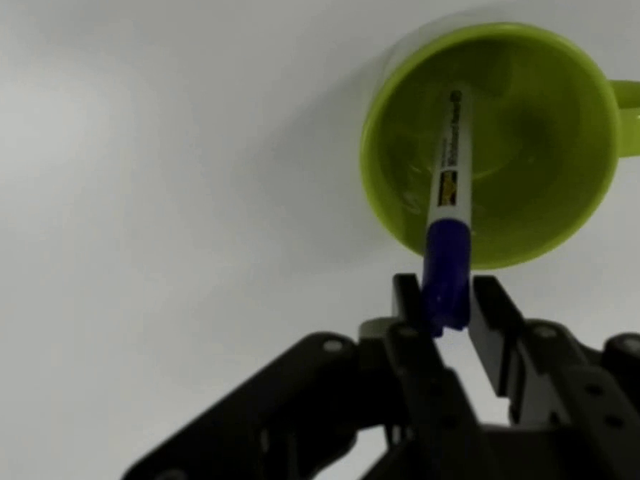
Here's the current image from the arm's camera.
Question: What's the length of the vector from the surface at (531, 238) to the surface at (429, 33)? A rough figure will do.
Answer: My estimate is 11 cm.

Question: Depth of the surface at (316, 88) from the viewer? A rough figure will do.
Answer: Roughly 27 cm from the viewpoint.

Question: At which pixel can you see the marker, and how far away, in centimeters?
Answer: (452, 181), 18 cm

